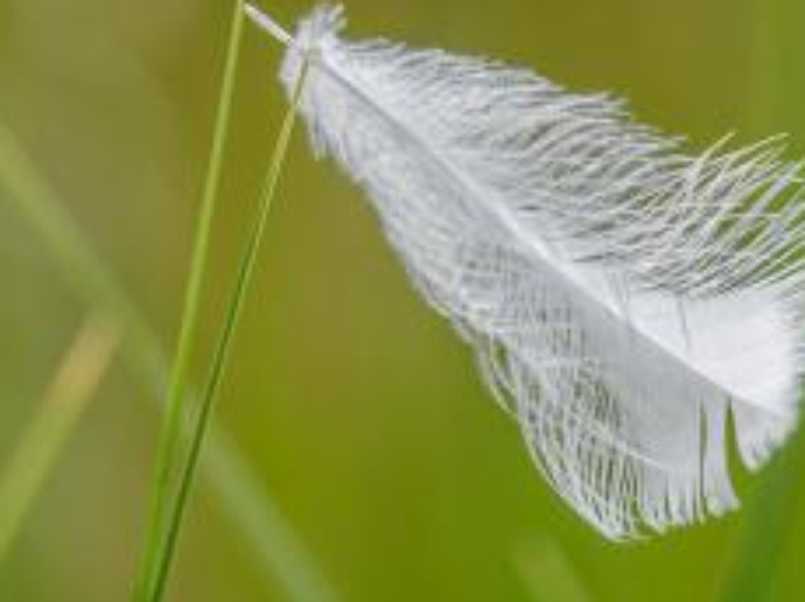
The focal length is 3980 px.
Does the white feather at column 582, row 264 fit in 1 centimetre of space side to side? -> No.
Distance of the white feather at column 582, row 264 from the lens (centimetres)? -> Approximately 28.0 centimetres.
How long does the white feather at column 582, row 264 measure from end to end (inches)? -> Around 1.9 inches long.
